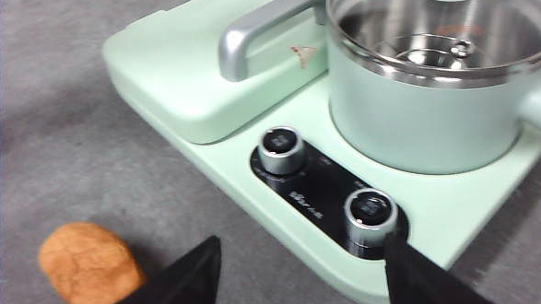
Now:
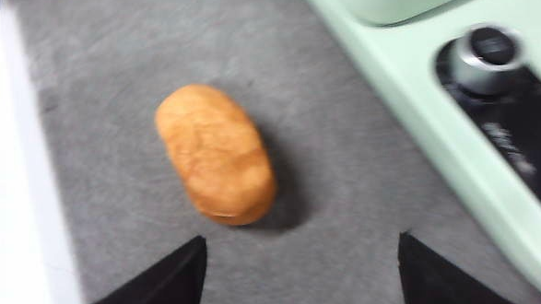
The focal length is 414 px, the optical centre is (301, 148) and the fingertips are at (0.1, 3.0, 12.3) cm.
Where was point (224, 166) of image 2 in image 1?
[100, 280]
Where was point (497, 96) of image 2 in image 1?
[295, 173]
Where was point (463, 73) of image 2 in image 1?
[268, 163]
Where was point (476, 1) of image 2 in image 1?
[275, 112]
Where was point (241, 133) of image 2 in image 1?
[111, 250]
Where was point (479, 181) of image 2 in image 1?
[289, 233]
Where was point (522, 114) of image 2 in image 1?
[313, 180]
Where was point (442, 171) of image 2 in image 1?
[275, 236]
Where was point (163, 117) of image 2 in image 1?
[44, 256]
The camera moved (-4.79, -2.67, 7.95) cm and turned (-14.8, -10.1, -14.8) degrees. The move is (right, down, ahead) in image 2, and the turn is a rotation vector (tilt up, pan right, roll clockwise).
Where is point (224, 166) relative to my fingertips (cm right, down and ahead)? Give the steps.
Same point in image 1: (100, 280)
Lens distortion: small
Corrected for the turn = (100, 280) rotated by (14.8, 10.1, 14.8) degrees = (177, 124)
Shift in x = 177 − 224 = -47 px
Pixels from centre = 177 − 301 = -124 px
Depth = (focal length × move right − pixels from centre × move ahead) / shift = (414 × (-4.79) − (-124) × 7.95) / (-47) = (-1983.06 − (-985.8)) / (-47) = -997.26 / (-47) = 21.2 cm
Right of the camera = (x − centre x) × depth / focal length = (224 − 301) × 21.2 / 414 = -3.9 cm
Down from the camera = (y − centre y) × depth / focal length = (166 − 148) × 21.2 / 414 = 0.9 cm
From the fingertips = (right, down, depth) − fingertips = (-3.9, 0.9, 21.2) − (0.1, 3.0, 12.3) = (-4.0, -2.1, 8.9) cm
Is that point where the fingertips would close? no
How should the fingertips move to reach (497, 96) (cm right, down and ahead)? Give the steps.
Same point in image 1: (295, 173)
Lens distortion: small
Corrected for the turn = (295, 173) rotated by (14.8, 10.1, 14.8) degrees = (376, 73)
Shift in x = 376 − 497 = -121 px
Pixels from centre = 376 − 301 = 75 px
Depth = (focal length × move right − pixels from centre × move ahead) / shift = (414 × (-4.79) − 75 × 7.95) / (-121) = (-1983.06 − 596.25) / (-121) = -2579.31 / (-121) = 21.3 cm
Right of the camera = (x − centre x) × depth / focal length = (497 − 301) × 21.3 / 414 = 10.1 cm
Down from the camera = (y − centre y) × depth / focal length = (96 − 148) × 21.3 / 414 = -2.7 cm
From the fingertips = (right, down, depth) − fingertips = (10.1, -2.7, 21.3) − (0.1, 3.0, 12.3) = (10.0, -5.7, 9.0) cm
Is that point where the fingertips would close? no
